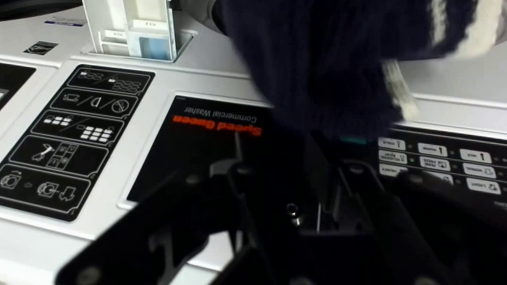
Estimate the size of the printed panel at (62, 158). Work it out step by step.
Actual span ≈ 19.6 cm
Edges: (22, 210), (130, 72)
Span in pixels = √((130 - 22)² + (210 - 72)²) = 175 px
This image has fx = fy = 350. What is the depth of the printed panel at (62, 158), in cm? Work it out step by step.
Depth = focal length · actual span / span in pixels = 350 · 19.6 / 175 = 39.2 cm
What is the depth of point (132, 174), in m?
0.33
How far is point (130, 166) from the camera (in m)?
0.34
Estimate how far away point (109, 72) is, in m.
0.44
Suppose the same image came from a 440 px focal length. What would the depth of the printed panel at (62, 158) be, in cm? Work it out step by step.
Depth = focal length · actual span / span in pixels = 440 · 19.6 / 175 = 49.3 cm
